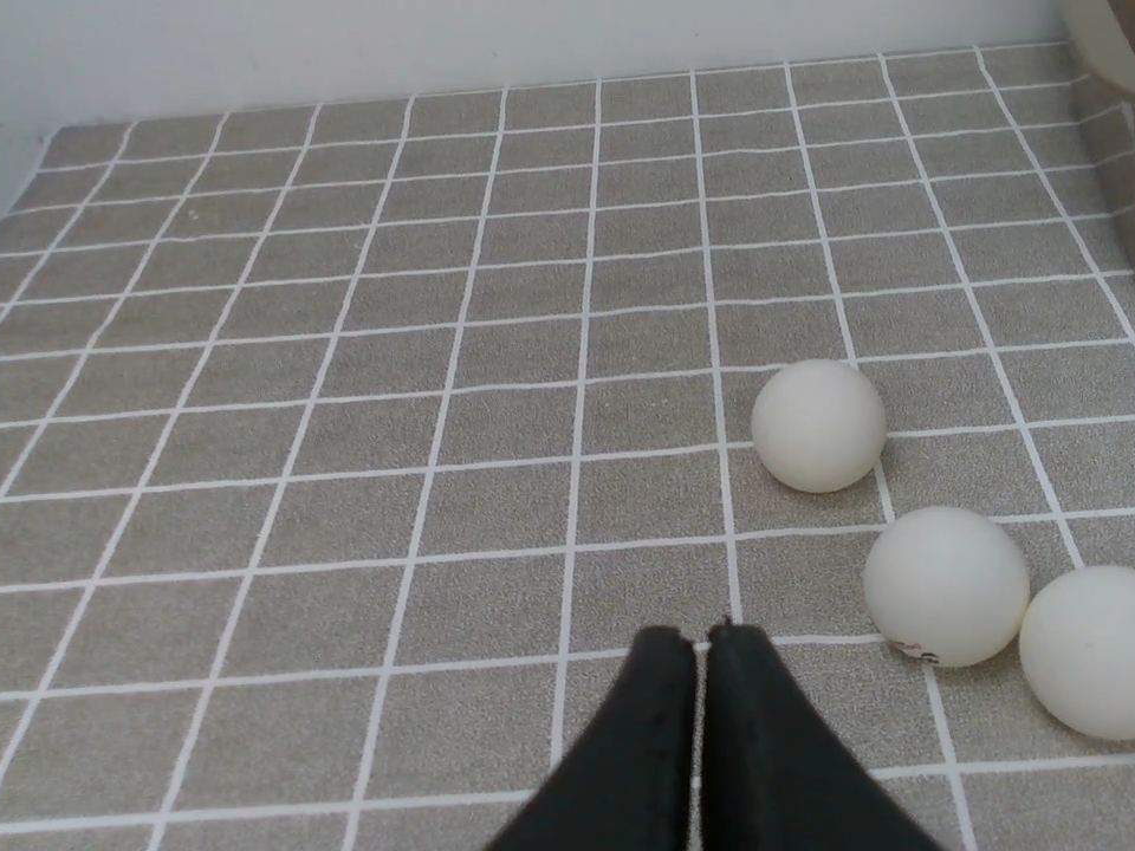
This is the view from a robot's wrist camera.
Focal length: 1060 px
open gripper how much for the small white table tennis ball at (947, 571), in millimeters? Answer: 39
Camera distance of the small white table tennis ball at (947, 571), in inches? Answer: 10.1
